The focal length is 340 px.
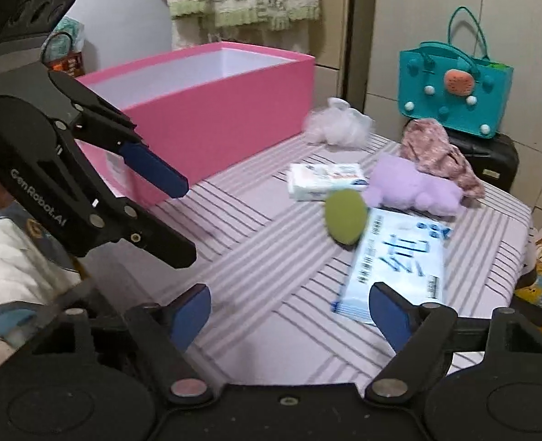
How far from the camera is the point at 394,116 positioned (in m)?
1.065

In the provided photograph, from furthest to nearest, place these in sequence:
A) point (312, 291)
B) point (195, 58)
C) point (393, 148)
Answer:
1. point (195, 58)
2. point (393, 148)
3. point (312, 291)

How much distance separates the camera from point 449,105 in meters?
0.772

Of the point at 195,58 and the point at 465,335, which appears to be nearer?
the point at 465,335

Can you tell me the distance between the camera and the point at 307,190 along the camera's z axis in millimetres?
330

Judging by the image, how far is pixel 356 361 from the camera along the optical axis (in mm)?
200

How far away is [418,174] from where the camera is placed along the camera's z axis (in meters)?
0.317

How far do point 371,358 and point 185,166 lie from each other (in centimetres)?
25.3

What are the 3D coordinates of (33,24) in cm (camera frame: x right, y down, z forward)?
(-13.0, -10.3, 12.6)

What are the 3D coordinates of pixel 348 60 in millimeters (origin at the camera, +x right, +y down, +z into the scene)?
(213, -443, 856)

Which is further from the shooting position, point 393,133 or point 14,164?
point 393,133

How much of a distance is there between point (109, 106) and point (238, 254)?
0.156 metres

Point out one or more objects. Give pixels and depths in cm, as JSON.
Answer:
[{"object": "large blue wipes pack", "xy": [398, 263], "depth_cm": 24.8}, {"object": "purple plush", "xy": [412, 187], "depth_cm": 31.0}, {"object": "floral cloth", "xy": [435, 149], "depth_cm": 30.9}, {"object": "pink box", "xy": [220, 112], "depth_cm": 34.1}, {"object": "white pouf", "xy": [341, 126], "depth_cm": 40.6}, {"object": "green sponge", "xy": [346, 217], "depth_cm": 27.9}]

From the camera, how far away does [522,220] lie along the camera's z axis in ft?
1.031

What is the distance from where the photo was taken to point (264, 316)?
0.756ft

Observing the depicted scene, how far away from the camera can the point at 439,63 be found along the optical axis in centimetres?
72.4

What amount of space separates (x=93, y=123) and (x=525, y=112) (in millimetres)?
1083

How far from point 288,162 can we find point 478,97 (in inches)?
25.09
